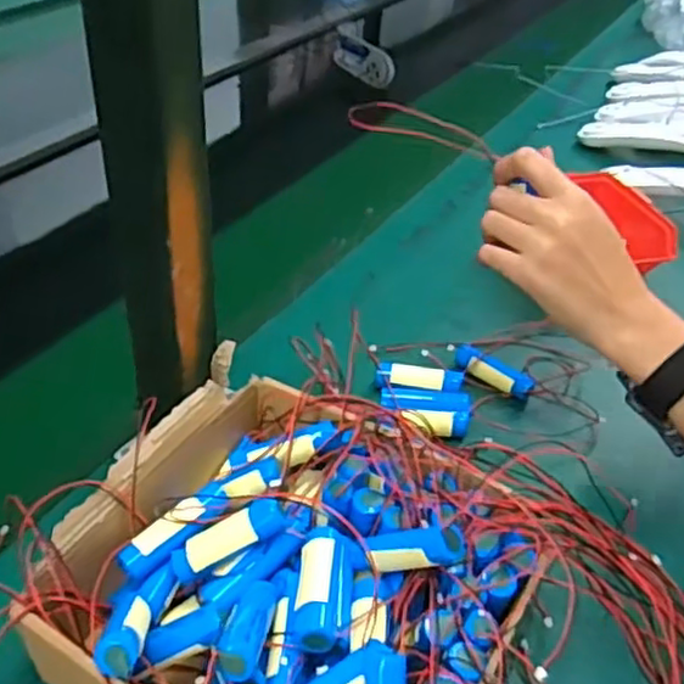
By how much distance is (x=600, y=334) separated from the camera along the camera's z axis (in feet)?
1.61

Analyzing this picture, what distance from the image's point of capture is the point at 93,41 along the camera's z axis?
0.39m

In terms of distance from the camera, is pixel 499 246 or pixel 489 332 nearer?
pixel 499 246

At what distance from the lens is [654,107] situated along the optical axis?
102.0 centimetres

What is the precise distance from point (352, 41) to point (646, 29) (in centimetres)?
58.6

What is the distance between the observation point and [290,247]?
2.592 ft

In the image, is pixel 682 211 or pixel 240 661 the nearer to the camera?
pixel 240 661

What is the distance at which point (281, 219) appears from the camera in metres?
0.85

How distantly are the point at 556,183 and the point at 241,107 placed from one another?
2325mm

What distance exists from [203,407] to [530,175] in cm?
25.5

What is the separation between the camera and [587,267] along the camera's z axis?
0.49 metres

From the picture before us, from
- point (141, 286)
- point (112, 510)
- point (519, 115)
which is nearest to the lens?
point (112, 510)

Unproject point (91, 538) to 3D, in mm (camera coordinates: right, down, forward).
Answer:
(-131, 103, 408)

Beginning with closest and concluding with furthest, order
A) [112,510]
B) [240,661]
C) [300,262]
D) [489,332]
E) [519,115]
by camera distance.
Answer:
[240,661] → [112,510] → [489,332] → [300,262] → [519,115]

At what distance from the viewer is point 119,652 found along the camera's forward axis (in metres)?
0.34

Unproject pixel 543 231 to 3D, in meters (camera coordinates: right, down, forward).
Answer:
(0.128, -0.070, 0.493)

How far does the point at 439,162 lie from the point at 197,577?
2.141 ft

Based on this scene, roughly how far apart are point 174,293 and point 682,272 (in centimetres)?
54.0

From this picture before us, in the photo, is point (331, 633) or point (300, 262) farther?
point (300, 262)

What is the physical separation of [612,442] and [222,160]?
2026mm

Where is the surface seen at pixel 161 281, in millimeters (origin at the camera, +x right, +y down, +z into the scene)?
(-107, -36, 465)

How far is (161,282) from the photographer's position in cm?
46.5

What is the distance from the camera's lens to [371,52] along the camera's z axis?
1.14 m
